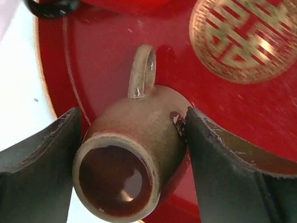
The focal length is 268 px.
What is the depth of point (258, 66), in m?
0.173
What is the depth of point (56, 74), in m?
0.214
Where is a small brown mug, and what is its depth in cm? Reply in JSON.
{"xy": [136, 135], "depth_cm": 10.9}
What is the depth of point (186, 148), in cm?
13.7
